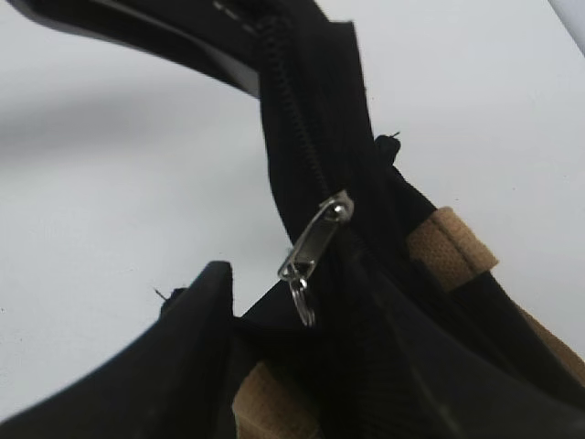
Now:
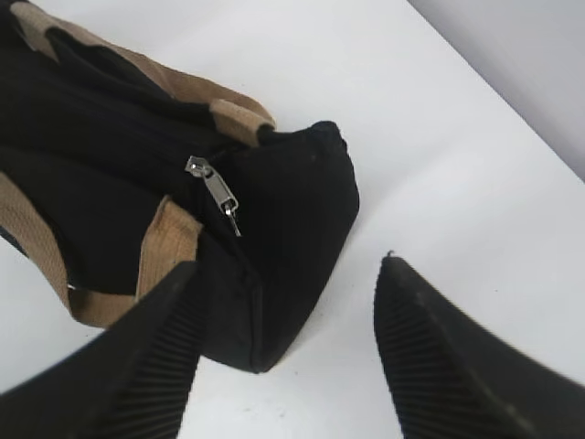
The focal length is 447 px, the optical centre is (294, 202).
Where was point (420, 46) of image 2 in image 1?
out of view
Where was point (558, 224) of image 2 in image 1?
out of view
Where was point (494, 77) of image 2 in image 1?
out of view
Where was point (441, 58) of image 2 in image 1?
out of view
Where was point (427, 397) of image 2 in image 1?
on the gripper
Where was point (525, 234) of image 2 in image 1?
out of view
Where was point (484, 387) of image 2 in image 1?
on the gripper
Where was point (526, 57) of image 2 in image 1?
out of view
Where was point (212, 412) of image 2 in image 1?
out of view
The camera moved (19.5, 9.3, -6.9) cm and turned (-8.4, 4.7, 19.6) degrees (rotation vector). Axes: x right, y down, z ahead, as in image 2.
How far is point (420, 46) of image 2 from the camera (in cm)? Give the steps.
Match in image 1: out of view, so can't triangulate
Depth: about 41.9 cm
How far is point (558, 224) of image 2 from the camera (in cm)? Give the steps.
Match in image 1: out of view, so can't triangulate
Depth: about 37.2 cm
